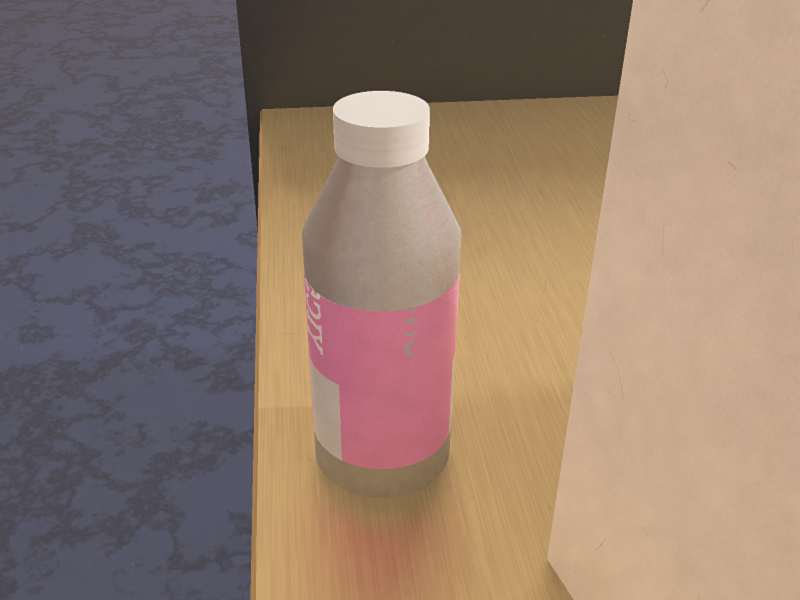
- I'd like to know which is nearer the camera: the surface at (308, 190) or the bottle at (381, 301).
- That would be the bottle at (381, 301).
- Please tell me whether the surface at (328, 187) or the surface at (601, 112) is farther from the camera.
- The surface at (601, 112), by depth.
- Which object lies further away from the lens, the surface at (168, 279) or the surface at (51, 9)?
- The surface at (51, 9) is deeper.
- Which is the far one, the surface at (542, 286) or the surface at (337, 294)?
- The surface at (542, 286) sits farther back.
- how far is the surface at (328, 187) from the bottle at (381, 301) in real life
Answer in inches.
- They're about 1.6 inches apart.
